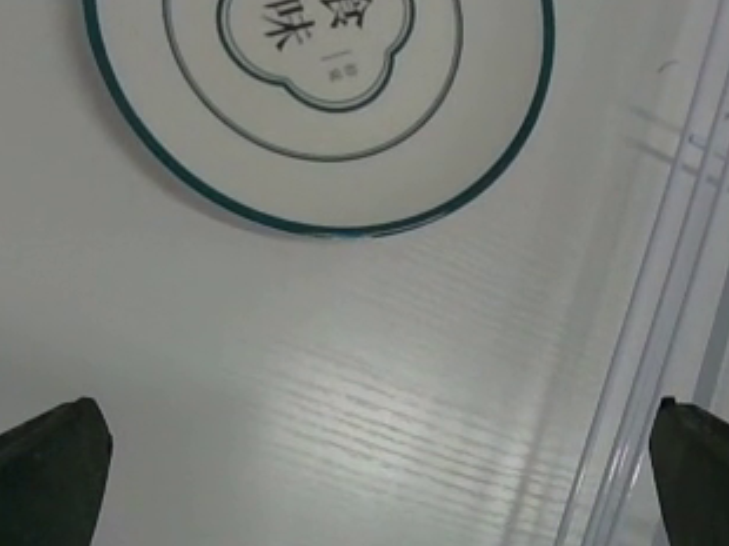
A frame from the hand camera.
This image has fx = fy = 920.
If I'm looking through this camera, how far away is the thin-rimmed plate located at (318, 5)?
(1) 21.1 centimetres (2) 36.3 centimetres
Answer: 2
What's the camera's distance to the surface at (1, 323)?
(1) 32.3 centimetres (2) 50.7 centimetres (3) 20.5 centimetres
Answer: 1
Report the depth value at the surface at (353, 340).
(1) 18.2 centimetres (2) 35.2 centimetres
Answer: 2
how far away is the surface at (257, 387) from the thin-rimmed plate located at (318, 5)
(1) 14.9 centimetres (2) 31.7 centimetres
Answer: 1
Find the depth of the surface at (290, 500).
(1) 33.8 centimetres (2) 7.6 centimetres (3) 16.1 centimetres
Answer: 1
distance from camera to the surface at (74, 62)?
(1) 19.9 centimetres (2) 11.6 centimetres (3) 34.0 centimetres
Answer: 3
